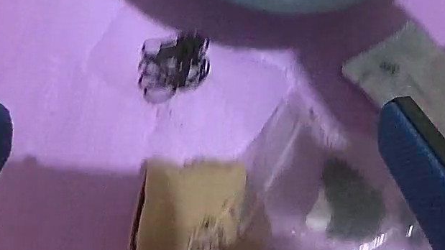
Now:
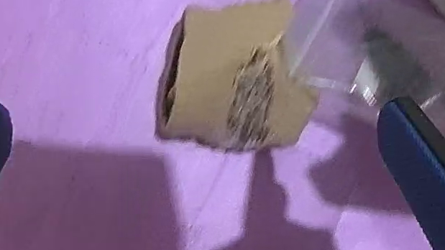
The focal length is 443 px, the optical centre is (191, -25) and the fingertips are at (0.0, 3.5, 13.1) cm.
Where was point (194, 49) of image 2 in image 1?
[154, 205]
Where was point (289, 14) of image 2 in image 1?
[242, 177]
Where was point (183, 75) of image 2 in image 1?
[144, 227]
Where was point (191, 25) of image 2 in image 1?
[151, 182]
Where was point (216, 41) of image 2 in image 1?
[174, 199]
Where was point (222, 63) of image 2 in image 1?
[179, 219]
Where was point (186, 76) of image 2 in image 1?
[147, 227]
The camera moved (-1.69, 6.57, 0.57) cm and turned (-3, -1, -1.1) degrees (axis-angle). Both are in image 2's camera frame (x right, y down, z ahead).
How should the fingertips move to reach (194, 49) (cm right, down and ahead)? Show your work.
Match in image 1: (154, 205)
Lens distortion: too large to triangulate
Estimated depth ≈ 16.9 cm
Right of the camera = (x − centre x) × depth / focal length = (194 − 191) × 16.9 / 443 = 0.1 cm
Down from the camera = (y − centre y) × depth / focal length = (49 − (-25)) × 16.9 / 443 = 2.8 cm
From the fingertips = (right, down, depth) − fingertips = (0.1, 2.8, 16.9) − (0.0, 3.5, 13.1) = (0.1, -0.7, 3.8) cm
Between the fingers? no
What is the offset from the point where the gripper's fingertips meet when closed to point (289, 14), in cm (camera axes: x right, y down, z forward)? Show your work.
Match in image 1: (242, 177)
Lens distortion: too large to triangulate
Estimated depth ≈ 17.8 cm
Right of the camera = (x − centre x) × depth / focal length = (289 − 191) × 17.8 / 443 = 3.9 cm
Down from the camera = (y − centre y) × depth / focal length = (14 − (-25)) × 17.8 / 443 = 1.6 cm
From the fingertips = (right, down, depth) − fingertips = (3.9, 1.6, 17.8) − (0.0, 3.5, 13.1) = (3.9, -1.9, 4.7) cm
Between the fingers? no
